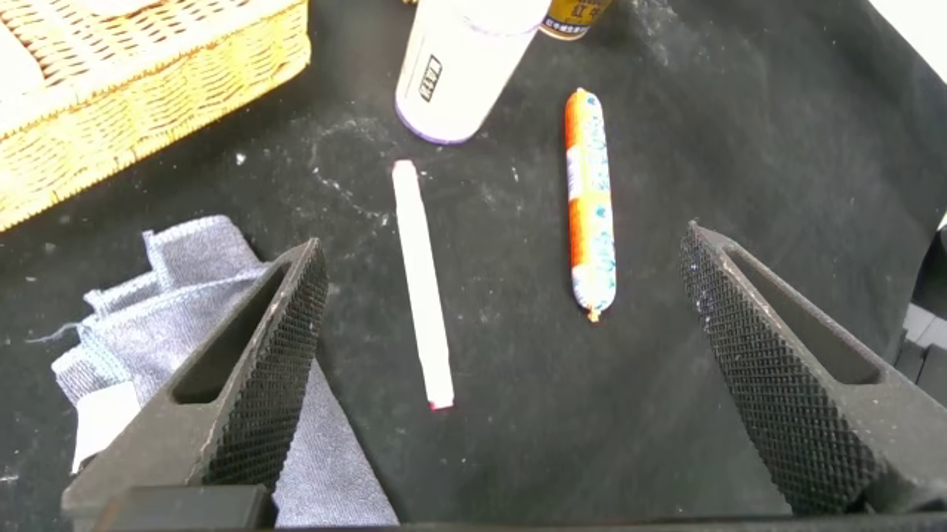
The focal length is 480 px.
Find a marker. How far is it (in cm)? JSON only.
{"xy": [420, 281], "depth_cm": 28.4}
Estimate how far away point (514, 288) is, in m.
0.310
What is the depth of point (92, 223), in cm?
24.7
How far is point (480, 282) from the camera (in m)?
0.304
